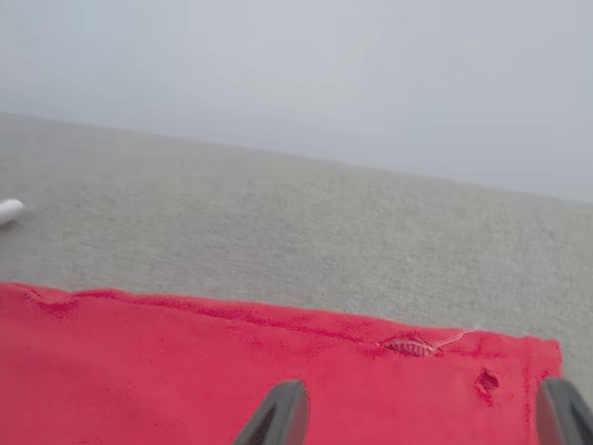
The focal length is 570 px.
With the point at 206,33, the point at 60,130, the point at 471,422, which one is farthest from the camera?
the point at 206,33

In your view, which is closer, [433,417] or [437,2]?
[433,417]

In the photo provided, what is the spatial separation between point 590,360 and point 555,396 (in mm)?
195

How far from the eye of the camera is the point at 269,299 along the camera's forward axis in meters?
0.289

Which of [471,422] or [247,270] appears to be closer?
[471,422]

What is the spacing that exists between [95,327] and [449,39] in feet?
1.217

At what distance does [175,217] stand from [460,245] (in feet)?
0.546

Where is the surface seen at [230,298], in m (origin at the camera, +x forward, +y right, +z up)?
(0.290, -0.032, -0.038)

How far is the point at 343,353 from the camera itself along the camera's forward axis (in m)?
0.256

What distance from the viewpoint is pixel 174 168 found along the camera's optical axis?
1.308 ft

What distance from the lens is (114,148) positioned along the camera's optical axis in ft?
1.394

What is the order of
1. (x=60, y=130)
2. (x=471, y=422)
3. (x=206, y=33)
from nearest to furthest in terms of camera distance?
(x=471, y=422) → (x=60, y=130) → (x=206, y=33)

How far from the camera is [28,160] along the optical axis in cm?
41.2

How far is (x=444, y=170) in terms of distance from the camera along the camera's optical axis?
56.1 cm

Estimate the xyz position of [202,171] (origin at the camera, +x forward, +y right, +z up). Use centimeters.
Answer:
(39.6, -5.9, 3.2)

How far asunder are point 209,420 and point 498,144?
0.407 m

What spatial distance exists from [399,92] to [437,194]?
184mm

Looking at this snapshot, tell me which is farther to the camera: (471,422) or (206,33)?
(206,33)

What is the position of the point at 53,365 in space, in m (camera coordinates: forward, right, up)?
(0.262, -0.104, -0.063)

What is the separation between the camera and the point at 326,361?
25.2cm

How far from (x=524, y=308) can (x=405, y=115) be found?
0.987 feet

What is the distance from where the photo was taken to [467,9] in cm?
47.6

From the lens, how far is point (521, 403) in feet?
0.747
